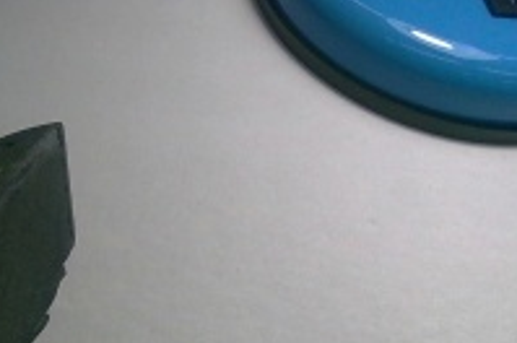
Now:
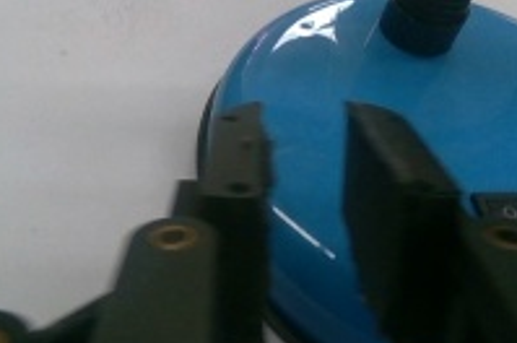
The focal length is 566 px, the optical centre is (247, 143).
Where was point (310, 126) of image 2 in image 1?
out of view
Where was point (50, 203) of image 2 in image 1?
out of view
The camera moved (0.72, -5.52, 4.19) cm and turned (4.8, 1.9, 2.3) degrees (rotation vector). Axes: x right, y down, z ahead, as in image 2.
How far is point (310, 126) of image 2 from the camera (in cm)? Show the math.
In image 1: out of view, so can't triangulate
Estimated depth ≈ 15.0 cm
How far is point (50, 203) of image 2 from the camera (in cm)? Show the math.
In image 1: out of view, so can't triangulate
Estimated depth ≈ 15.3 cm
